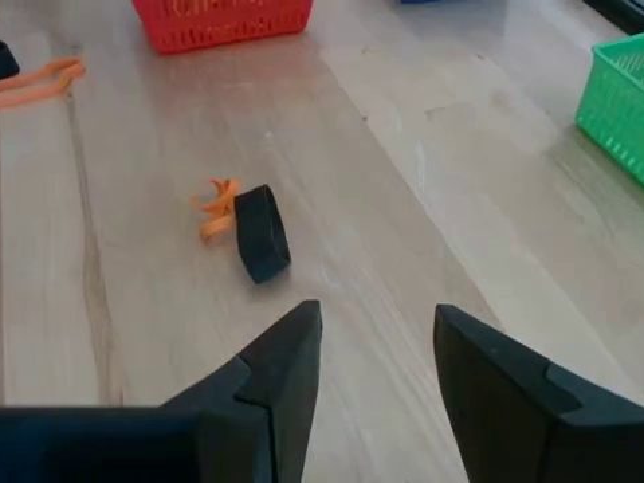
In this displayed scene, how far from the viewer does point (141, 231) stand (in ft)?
0.830

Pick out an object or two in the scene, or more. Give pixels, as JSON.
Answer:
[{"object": "small orange band", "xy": [216, 212]}]

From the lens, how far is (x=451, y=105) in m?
0.332

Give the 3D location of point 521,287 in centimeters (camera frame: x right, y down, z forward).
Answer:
(11.3, 2.6, 24.1)

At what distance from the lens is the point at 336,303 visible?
232 mm

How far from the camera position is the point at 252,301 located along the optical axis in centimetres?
23.0

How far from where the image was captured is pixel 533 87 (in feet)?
1.150

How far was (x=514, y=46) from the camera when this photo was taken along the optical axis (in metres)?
0.385

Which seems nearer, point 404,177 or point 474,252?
point 474,252

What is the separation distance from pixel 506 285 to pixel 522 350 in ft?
0.589

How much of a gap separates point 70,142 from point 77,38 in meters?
0.125

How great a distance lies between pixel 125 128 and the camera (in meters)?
0.301

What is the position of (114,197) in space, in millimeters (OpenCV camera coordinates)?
(-124, -26, 265)

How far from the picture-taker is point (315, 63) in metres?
0.354

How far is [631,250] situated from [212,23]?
1.104 ft

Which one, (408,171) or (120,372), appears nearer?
(120,372)

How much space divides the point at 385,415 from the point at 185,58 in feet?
0.997

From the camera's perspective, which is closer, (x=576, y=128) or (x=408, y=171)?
(x=408, y=171)
